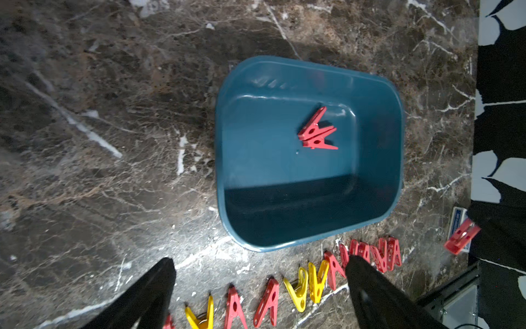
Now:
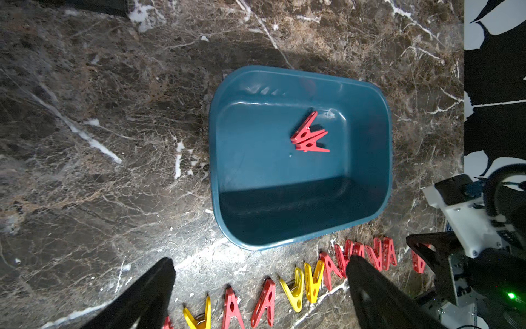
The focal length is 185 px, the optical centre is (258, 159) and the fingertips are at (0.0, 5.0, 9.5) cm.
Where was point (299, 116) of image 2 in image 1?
[307, 111]
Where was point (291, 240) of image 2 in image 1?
[297, 242]
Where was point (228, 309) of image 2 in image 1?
[231, 309]
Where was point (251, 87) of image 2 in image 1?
[258, 80]
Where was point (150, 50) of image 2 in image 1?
[152, 37]
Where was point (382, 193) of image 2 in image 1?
[390, 193]
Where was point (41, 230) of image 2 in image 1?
[38, 226]
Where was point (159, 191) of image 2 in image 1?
[161, 188]
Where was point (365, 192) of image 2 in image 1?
[373, 192]
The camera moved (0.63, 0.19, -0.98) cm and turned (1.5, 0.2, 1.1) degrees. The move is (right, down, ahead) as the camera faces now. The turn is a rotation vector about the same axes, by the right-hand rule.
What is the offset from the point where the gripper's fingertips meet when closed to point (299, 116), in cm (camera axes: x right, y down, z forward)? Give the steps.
Match in image 1: (307, 111)
Lens distortion: small
With the camera's turn undone = (307, 111) rotated by (-1.5, -0.2, -1.1) degrees = (305, 115)
Parallax in x = 305 - 299 = 6 px, too small to triangulate
Depth by eye ~ 26.6 cm
Right of the camera ~ 5.9 cm
Down from the camera ~ -5.9 cm
Offset = (right, down, depth) - fingertips = (5.9, -5.9, 26.6) - (0.0, 5.0, 9.5) = (5.9, -10.9, 17.1) cm
Between the fingers? no
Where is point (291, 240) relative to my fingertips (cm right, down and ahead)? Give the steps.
Match in image 1: (297, 242)
Lens distortion: small
With the camera's turn undone = (297, 242) rotated by (-1.5, -0.2, -1.1) degrees = (298, 247)
Parallax in x = 298 - 291 = 7 px, too small to triangulate
Depth by eye ~ 18.9 cm
Right of the camera ~ 3.4 cm
Down from the camera ~ 7.8 cm
Offset = (right, down, depth) - fingertips = (3.4, 7.8, 18.9) - (0.0, 5.0, 9.5) = (3.4, 2.8, 9.4) cm
Between the fingers? no
